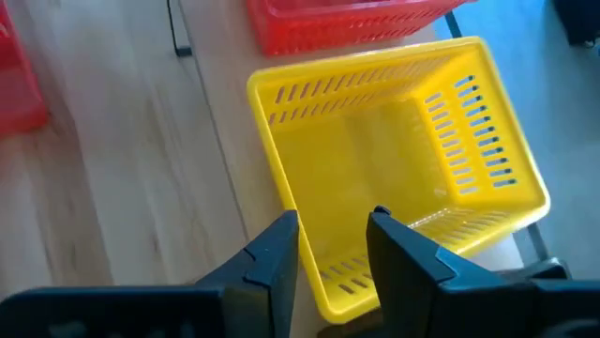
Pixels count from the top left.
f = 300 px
Relative to my fingers, the yellow slotted plastic basket at x=398, y=164 is on my right.
